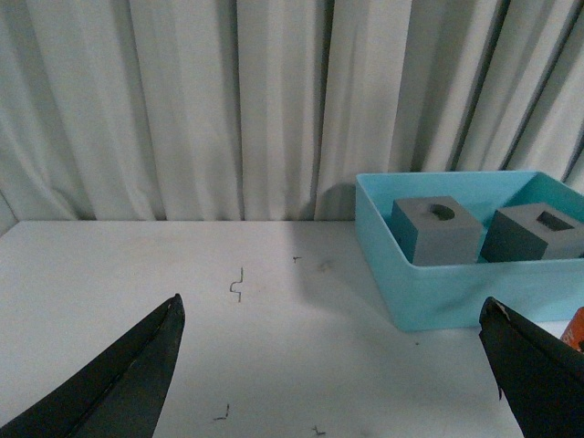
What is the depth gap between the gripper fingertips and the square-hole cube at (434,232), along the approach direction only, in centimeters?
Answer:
Around 31.9 cm forward.
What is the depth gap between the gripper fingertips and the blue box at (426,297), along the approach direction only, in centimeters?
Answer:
Around 22.3 cm forward.
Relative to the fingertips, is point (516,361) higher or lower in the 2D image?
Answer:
In the 2D image, point (516,361) appears lower than the fingertips.
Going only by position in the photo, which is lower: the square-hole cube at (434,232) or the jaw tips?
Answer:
The jaw tips are lower in the photo.
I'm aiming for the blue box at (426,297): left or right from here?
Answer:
Right, that's it.
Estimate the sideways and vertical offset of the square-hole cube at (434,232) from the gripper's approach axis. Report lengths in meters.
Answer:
Move 0.174 m to the right and 0.171 m down.
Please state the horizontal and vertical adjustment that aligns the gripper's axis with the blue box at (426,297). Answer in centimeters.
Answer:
The in-plane displacement from the gripper axis to the blue box at (426,297) amounts to 13.7 cm to the right and 19.4 cm down.
